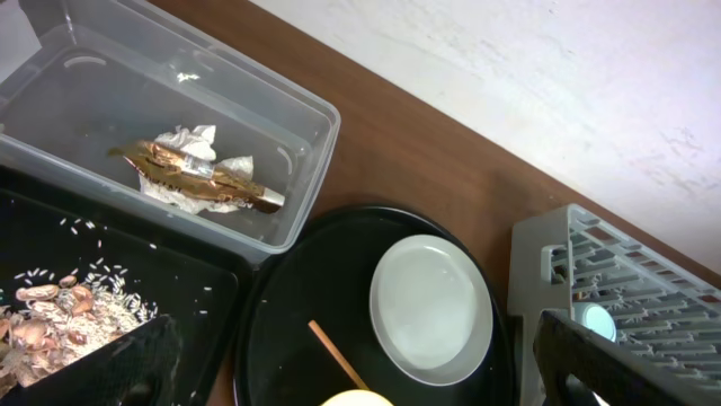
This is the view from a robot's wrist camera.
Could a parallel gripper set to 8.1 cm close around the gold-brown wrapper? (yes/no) yes
